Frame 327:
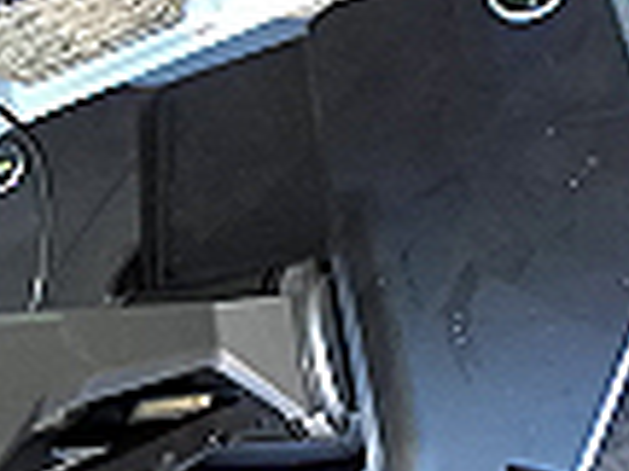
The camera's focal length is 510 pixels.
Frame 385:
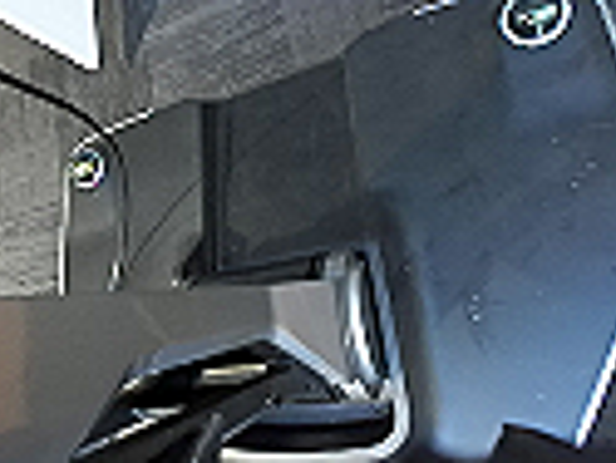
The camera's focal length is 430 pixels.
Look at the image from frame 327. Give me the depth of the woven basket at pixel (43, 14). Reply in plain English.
By my estimate, the woven basket at pixel (43, 14) is 0.629 m from the camera.
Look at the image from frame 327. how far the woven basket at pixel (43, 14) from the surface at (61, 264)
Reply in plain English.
distance from the woven basket at pixel (43, 14) to the surface at (61, 264) is roughly 0.358 m
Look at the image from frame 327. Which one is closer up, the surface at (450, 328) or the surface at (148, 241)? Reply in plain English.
Between the surface at (148, 241) and the surface at (450, 328), the nearer to the camera turns out to be the surface at (450, 328).
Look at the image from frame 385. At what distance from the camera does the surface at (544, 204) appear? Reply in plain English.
The z-distance from the camera to the surface at (544, 204) is 0.374 m.
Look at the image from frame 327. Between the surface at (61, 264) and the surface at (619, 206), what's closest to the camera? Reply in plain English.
Between the surface at (619, 206) and the surface at (61, 264), the nearer to the camera turns out to be the surface at (619, 206).
